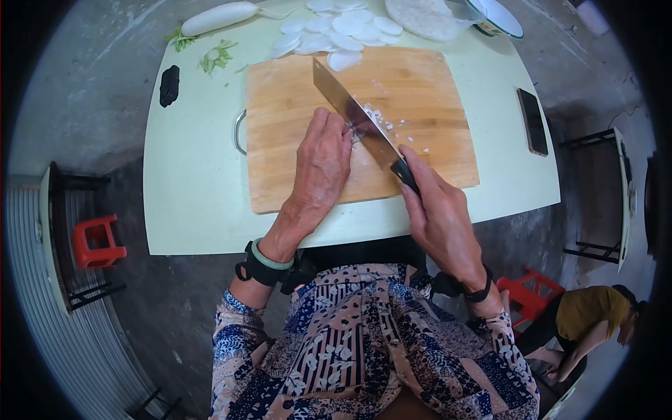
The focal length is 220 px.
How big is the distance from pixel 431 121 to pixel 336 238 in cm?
24.6

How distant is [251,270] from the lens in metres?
0.283

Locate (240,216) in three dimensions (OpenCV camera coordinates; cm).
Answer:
(-15.3, 1.8, 33.2)

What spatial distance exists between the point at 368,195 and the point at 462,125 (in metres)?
0.214

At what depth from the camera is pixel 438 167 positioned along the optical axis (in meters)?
0.309

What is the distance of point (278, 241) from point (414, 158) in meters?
0.195

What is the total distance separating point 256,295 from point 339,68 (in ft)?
1.262

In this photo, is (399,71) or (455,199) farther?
(399,71)

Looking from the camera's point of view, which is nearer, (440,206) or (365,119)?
(440,206)

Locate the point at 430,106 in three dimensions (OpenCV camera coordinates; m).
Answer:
(0.163, -0.167, 0.310)

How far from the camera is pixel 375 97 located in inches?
12.37

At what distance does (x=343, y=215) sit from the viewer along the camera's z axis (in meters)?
0.331

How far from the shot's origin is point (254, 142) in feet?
1.044

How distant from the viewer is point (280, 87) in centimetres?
30.5

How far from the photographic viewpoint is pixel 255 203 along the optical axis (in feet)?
1.030

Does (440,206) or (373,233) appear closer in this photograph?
(440,206)

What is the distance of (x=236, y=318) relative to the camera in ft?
0.887

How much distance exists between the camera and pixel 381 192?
1.055ft

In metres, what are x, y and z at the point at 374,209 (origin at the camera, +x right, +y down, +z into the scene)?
(0.064, 0.006, 0.334)

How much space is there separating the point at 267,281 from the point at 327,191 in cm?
15.8

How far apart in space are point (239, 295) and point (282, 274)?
7.7 centimetres
